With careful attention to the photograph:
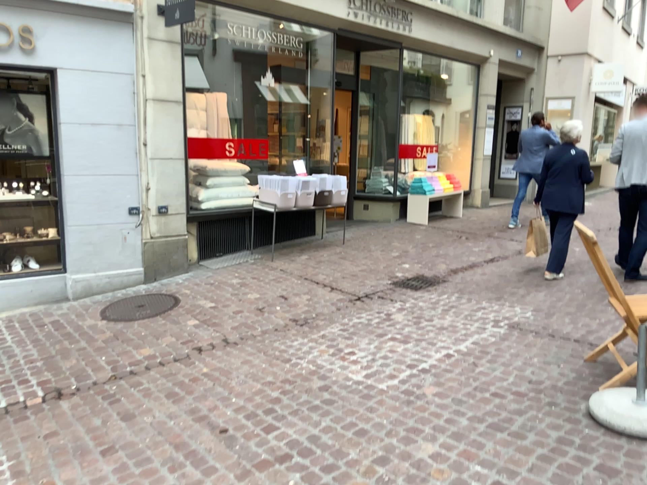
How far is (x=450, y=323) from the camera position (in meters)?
4.17

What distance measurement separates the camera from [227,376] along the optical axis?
11.4 feet

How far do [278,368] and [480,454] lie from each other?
1.53 metres

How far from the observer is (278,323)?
14.6 ft

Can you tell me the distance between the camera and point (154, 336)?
4.34m

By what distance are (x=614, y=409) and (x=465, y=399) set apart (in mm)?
718

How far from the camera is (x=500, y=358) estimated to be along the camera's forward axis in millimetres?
3418

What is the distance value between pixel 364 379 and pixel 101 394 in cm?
166

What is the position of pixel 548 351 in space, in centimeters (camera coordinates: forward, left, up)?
(348, -151, -71)

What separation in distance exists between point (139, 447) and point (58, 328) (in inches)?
95.9

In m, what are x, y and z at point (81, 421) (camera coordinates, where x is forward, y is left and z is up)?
(3.02, 1.35, -1.02)

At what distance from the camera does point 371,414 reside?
9.32 feet

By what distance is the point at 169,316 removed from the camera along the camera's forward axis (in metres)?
4.85

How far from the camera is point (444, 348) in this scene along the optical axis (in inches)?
144

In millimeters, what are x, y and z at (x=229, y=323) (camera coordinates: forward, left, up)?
(4539, 753, -689)

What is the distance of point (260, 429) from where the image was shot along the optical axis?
277cm

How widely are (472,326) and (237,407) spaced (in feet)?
6.44
